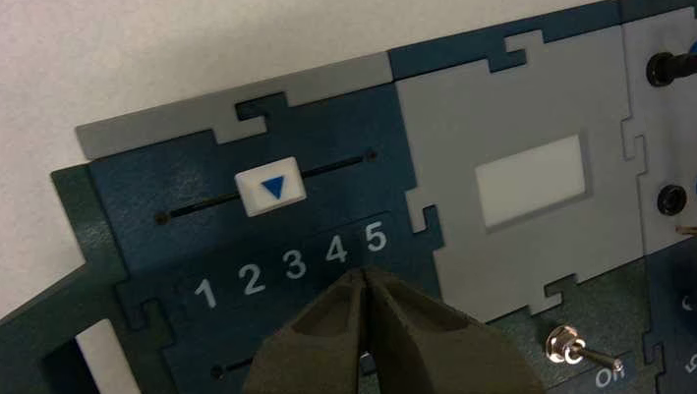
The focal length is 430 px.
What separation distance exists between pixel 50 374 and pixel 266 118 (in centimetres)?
10.4

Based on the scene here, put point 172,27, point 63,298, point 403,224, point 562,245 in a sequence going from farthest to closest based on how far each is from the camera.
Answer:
point 172,27, point 562,245, point 403,224, point 63,298

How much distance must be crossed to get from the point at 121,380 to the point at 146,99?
0.449 feet

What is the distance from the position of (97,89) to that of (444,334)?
0.190 metres

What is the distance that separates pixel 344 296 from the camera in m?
0.111

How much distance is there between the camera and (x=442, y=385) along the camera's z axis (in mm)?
70

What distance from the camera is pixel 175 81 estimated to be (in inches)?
8.03

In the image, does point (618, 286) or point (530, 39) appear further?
point (618, 286)

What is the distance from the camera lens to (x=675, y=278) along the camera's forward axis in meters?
0.198

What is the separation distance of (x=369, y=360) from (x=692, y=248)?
0.530ft

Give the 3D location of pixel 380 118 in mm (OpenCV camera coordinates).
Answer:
(11, -27, 146)

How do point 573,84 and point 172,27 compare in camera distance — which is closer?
point 573,84

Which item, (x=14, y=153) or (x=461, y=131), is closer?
(x=461, y=131)

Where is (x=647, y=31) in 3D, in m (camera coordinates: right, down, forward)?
(0.120, -0.066, 0.176)

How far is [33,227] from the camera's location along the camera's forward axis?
0.193 m

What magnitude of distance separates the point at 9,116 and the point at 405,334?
0.661 ft

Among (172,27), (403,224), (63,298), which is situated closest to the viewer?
(63,298)

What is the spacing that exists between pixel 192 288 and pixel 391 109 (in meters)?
0.089

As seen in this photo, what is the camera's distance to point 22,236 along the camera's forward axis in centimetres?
19.2

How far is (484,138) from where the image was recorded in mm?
160

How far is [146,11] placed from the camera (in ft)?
0.646

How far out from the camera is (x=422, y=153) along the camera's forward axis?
153mm

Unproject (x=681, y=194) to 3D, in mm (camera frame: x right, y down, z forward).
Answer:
(145, -1, 189)
